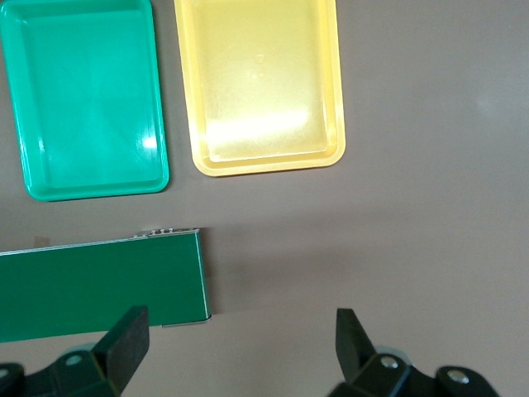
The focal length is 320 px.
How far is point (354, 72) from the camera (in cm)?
56.5
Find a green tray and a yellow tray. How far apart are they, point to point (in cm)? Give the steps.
Green tray: pixel (81, 66), depth ≈ 55.8 cm
Yellow tray: pixel (261, 58), depth ≈ 56.0 cm
Gap across the image ≈ 31.8 cm
Depth gap = 56.0 - 55.8 = 0.2 cm
Distance = √(gap across the image² + depth gap²) = √(31.8² + 0.2²) = 31.8 cm
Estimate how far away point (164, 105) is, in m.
0.567
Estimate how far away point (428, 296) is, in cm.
60.8
